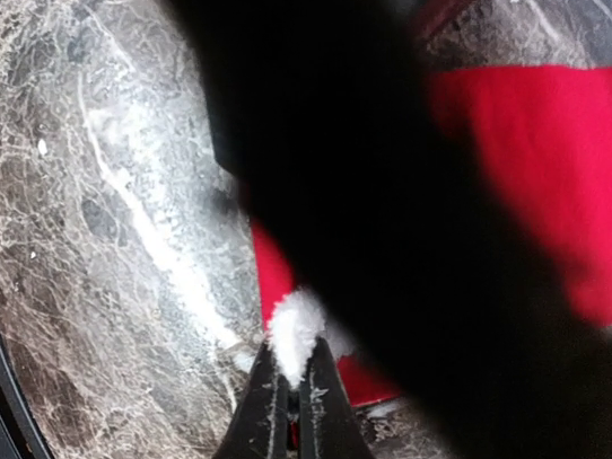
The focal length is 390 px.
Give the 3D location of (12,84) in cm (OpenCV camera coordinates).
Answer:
(-10.0, -5.0, 10.0)

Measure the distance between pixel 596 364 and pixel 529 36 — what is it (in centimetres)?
10.5

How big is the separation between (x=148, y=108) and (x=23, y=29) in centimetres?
6.8

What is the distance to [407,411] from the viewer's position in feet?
0.321

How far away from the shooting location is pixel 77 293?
0.100 metres

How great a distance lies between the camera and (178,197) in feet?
0.324

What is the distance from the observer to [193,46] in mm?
98

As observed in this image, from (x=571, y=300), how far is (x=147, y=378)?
124mm

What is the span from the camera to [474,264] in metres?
0.093

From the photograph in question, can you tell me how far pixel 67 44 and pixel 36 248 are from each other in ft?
0.219

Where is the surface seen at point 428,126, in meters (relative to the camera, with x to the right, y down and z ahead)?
(0.032, -0.026, 0.094)

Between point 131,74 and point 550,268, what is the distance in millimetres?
131

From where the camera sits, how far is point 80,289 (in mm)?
100

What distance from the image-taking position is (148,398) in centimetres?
10.0

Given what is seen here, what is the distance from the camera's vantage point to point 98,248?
9.9 centimetres

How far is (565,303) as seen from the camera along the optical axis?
93 millimetres

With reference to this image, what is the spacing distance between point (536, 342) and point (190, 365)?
98 mm

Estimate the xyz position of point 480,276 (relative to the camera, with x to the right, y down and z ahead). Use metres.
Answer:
(0.045, 0.012, 0.093)
